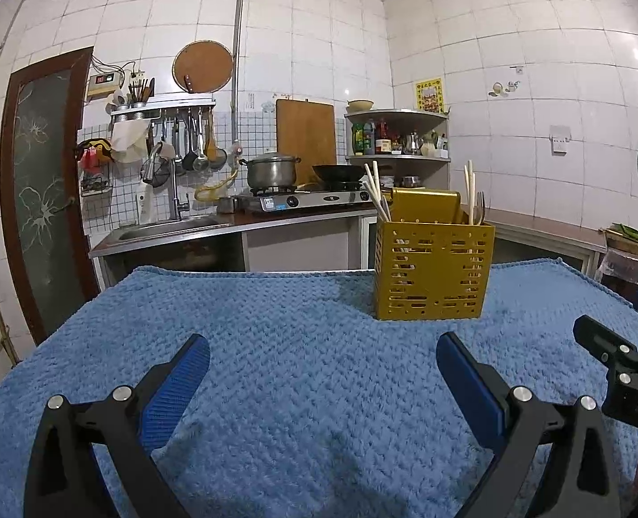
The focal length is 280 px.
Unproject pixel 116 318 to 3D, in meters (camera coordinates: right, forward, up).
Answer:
(-0.299, 0.322, -0.088)

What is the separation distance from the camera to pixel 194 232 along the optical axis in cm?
92.4

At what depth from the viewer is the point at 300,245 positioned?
1251 mm

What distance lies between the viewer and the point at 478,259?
1.016 ft

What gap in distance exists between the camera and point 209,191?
1394mm

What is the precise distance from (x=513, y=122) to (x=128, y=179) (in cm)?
224.3

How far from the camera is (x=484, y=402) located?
65 mm

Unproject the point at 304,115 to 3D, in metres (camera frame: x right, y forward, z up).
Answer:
(-0.093, 1.613, 0.921)

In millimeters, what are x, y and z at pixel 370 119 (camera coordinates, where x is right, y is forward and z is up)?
(360, 1746, 980)

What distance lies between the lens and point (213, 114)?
1323 millimetres

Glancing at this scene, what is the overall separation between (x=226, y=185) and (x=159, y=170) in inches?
15.59

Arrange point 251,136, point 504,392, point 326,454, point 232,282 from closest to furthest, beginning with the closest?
point 504,392 < point 326,454 < point 232,282 < point 251,136

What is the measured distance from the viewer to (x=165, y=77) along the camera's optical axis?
3.654 feet

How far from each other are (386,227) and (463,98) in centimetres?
181.5

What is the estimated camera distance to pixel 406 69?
178.3 cm

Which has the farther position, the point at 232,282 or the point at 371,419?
the point at 232,282

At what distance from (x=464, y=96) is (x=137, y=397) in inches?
82.39

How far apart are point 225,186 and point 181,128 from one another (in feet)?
1.389

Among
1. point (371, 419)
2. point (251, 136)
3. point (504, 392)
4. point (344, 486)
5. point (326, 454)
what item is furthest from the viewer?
point (251, 136)

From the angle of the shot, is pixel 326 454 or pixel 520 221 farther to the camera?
pixel 520 221

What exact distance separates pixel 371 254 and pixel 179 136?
3.987 feet

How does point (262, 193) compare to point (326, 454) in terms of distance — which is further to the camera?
point (262, 193)

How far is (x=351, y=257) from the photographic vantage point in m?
1.427
